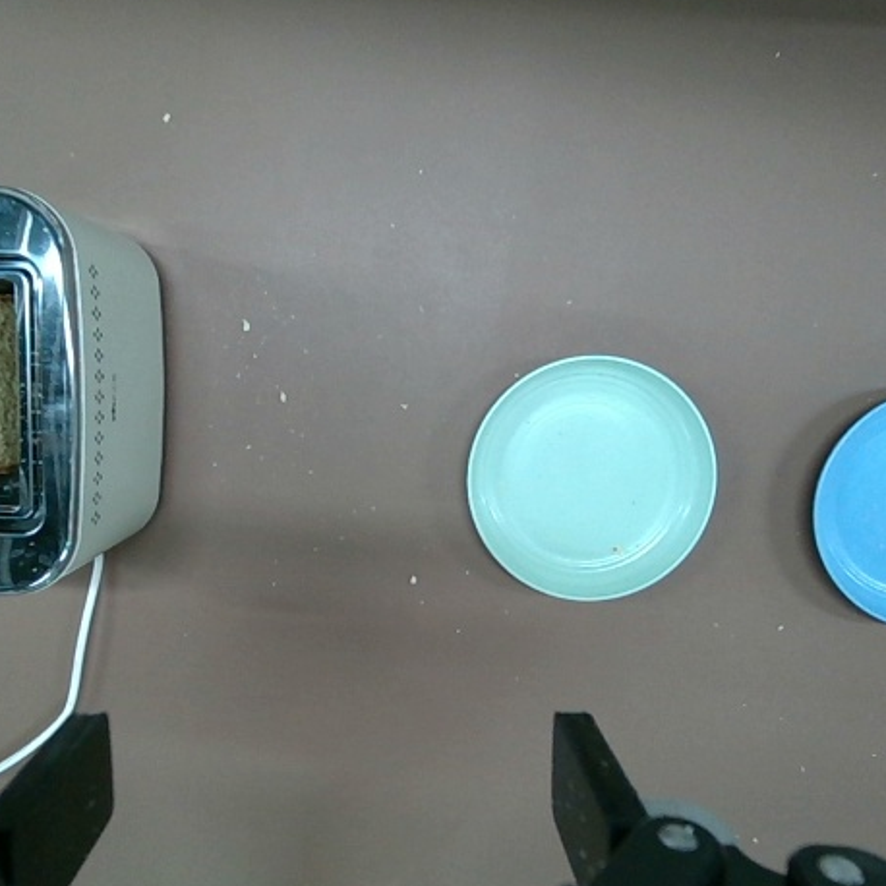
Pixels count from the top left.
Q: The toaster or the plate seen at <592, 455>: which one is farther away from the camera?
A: The plate lies farther out.
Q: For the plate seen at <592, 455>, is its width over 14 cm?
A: Yes
